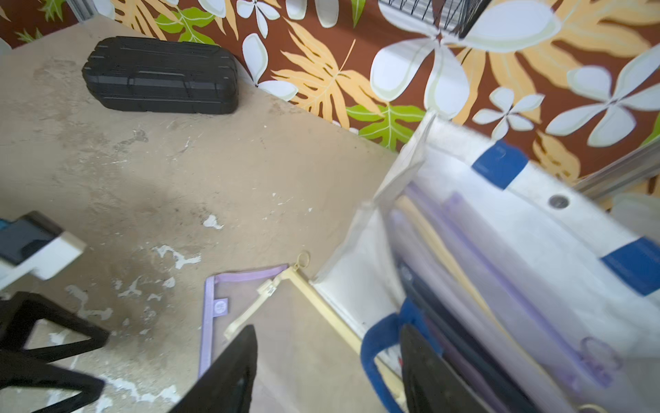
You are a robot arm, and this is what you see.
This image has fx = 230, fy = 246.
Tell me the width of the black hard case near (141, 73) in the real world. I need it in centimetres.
approx. 13.6 centimetres
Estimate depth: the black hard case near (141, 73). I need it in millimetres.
approx. 412 millimetres
